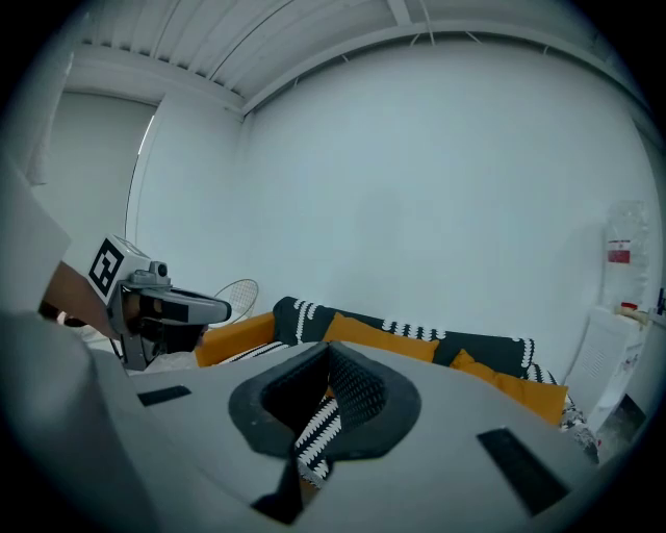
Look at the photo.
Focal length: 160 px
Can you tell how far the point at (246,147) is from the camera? approximately 1481 millimeters
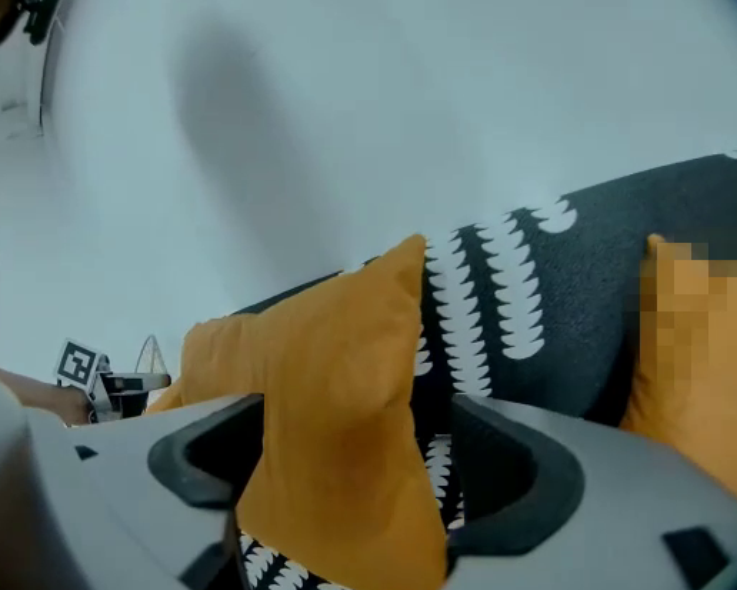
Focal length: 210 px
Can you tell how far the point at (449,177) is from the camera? approximately 236 millimeters
